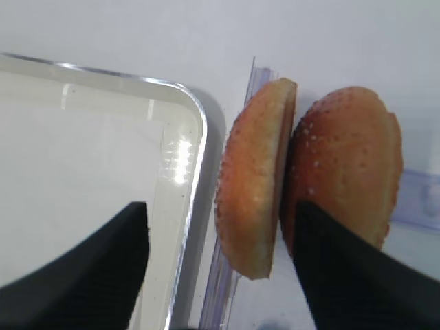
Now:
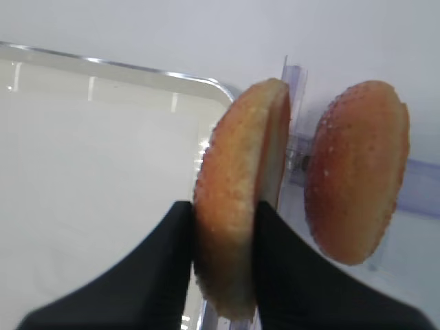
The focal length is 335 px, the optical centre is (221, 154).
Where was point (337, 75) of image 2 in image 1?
[308, 79]
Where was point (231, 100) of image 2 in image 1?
[197, 104]
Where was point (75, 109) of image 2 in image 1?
[31, 116]
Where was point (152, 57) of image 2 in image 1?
[114, 59]
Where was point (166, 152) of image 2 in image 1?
[131, 162]
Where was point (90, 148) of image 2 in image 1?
[48, 158]
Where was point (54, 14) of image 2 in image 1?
[7, 14]
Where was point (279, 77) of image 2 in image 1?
[249, 80]
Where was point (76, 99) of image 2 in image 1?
[31, 105]
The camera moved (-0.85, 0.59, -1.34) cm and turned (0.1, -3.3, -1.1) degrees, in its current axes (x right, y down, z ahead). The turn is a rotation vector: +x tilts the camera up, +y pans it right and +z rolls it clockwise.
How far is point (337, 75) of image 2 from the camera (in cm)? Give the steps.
Match in image 1: (308, 79)
Lens distortion: small
Without the rotation = (308, 79) rotated by (-0.1, 3.3, 1.1) degrees = (330, 80)
Parallax in x = 330 − 337 = -7 px, too small to triangulate
Estimated depth ≈ 23.1 cm
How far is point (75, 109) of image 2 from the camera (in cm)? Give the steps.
Match in image 1: (31, 116)
Lens distortion: small
Without the rotation = (31, 116) rotated by (-0.1, 3.3, 1.1) degrees = (56, 114)
Parallax in x = 56 − 75 = -19 px
Pixels from centre = 56 − 221 = -165 px
Depth = (focal length × move right − pixels from centre × move ahead) / parallax = (335 × (-0.85) − (-165) × (-1.34)) / (-19) = (-284.75 − 221.1) / (-19) = -505.85 / (-19) = 26.6 cm
